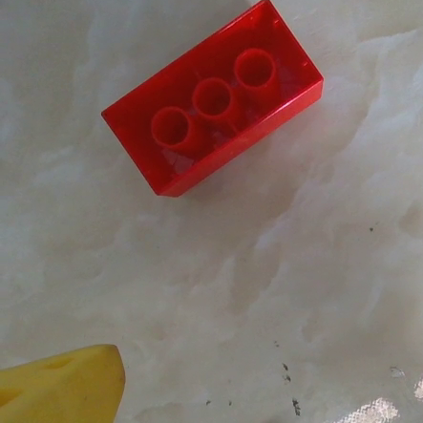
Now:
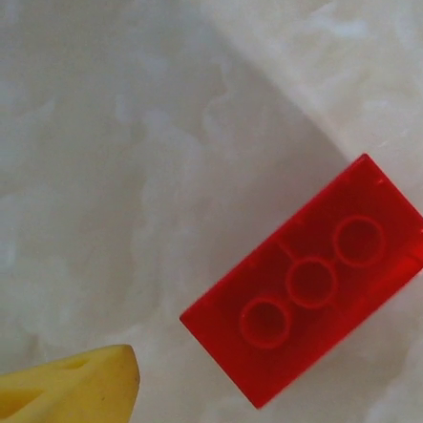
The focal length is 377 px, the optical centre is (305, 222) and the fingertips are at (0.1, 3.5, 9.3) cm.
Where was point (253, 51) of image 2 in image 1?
out of view
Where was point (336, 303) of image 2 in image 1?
[233, 120]
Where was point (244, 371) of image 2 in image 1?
[151, 164]
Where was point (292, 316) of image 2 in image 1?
[195, 124]
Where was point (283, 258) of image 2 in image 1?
[192, 77]
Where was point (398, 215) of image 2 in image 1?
[288, 50]
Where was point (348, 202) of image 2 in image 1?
[249, 38]
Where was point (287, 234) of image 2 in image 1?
[197, 57]
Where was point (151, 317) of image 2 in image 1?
[83, 140]
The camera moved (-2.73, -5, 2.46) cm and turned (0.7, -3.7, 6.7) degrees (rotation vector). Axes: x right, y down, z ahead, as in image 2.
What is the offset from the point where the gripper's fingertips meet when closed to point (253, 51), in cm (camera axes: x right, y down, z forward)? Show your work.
In image 1: out of view, so can't triangulate
Depth ≈ 11.8 cm
Right of the camera = (x − centre x) × depth ÷ focal length = (253 − 305) × 11.8 ÷ 377 = -1.6 cm
Down from the camera = (y − centre y) × depth ÷ focal length = (51 − 222) × 11.8 ÷ 377 = -5.4 cm
From the fingertips = (right, down, depth) − fingertips = (-1.6, -5.4, 11.8) − (0.1, 3.5, 9.3) = (-1.7, -8.9, 2.5) cm
Between the fingers? no
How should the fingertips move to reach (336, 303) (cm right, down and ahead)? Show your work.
In image 1: (233, 120)
Lens distortion: small
With the camera's turn undone = (233, 120) rotated by (-0.7, 3.7, -6.7) degrees = (247, 134)
Parallax in y = 134 − 303 = -169 px
Pixels from centre = 134 − 222 = -88 px
Depth = (focal length × move down − pixels from centre × move ahead) ÷ parallax = (377 × (-5) − (-88) × 2.46) ÷ (-169) = (-1885 − (-216.48)) ÷ (-169) = -1668.52 ÷ (-169) = 9.9 cm
Right of the camera = (x − centre x) × depth ÷ focal length = (336 − 305) × 9.9 ÷ 377 = 0.8 cm
Down from the camera = (y − centre y) × depth ÷ focal length = (303 − 222) × 9.9 ÷ 377 = 2.1 cm
From the fingertips = (right, down, depth) − fingertips = (0.8, 2.1, 9.9) − (0.1, 3.5, 9.3) = (0.7, -1.4, 0.6) cm
Between the fingers? maybe
